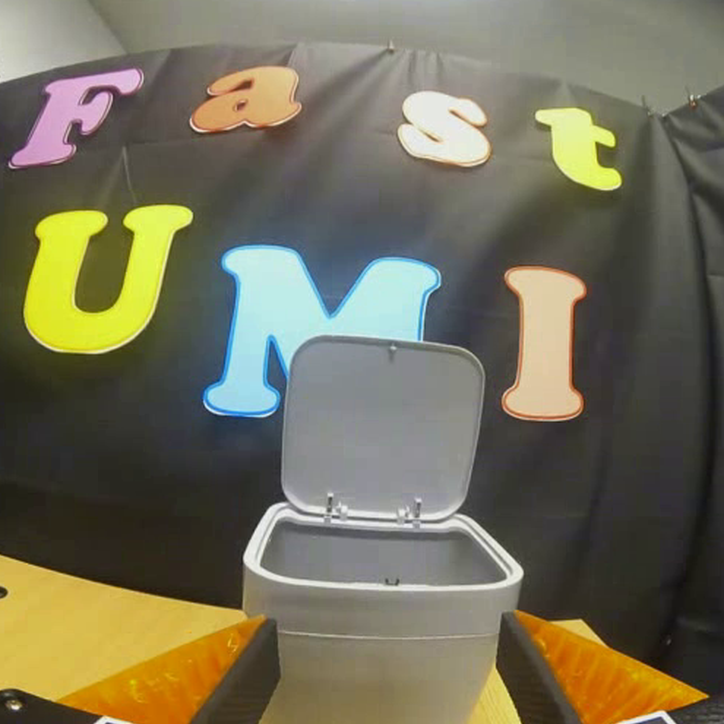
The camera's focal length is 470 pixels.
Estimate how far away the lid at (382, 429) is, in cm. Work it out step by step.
Actual size ≈ 19.1 cm
Opposite edges: (284, 421), (476, 437)
Size in pixels = √((476 - 284)² + (437 - 421)²) = 193 px
Depth = focal length · actual size / size in pixels = 470 · 19.1 / 193 = 46.5 cm
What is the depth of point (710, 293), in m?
0.774
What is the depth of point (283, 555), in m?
0.436
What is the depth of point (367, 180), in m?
0.712
